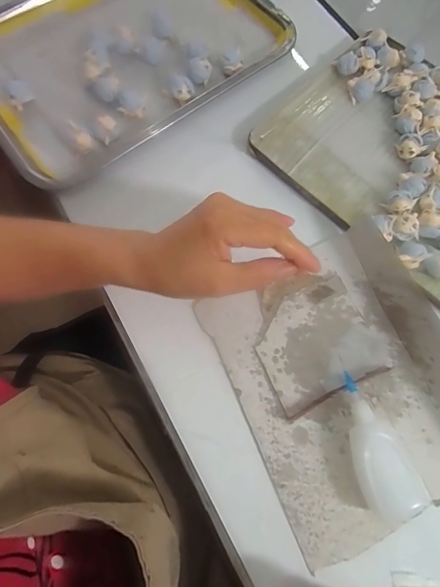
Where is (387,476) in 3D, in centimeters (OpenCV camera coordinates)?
(12.7, 13.4, 30.0)

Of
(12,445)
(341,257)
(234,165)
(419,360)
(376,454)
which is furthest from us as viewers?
(234,165)

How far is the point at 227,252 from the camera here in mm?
258

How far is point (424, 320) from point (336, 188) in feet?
0.52

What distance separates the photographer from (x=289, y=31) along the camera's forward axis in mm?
418

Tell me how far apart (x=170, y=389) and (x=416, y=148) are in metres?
0.34

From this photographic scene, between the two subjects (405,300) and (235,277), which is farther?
(405,300)

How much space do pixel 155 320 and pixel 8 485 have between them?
0.17 meters

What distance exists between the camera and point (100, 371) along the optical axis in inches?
17.34

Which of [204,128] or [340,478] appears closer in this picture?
[340,478]

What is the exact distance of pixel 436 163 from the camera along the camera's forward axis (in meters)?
0.36

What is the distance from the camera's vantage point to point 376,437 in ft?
1.01

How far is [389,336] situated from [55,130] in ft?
1.33

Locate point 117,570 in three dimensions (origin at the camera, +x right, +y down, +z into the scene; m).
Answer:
(-0.060, 0.164, 0.263)

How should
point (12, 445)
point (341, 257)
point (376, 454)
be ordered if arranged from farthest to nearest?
point (341, 257) → point (376, 454) → point (12, 445)

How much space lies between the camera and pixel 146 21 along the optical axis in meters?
0.43

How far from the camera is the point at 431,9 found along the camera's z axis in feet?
1.46

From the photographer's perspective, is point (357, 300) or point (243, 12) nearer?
point (357, 300)

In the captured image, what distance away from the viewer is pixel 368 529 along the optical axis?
319 millimetres

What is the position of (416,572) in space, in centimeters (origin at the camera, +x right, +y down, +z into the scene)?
(15.1, 20.8, 31.1)

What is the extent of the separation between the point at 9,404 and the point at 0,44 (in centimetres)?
43.0

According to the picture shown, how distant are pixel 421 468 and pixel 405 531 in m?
0.05

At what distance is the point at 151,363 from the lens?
0.36m
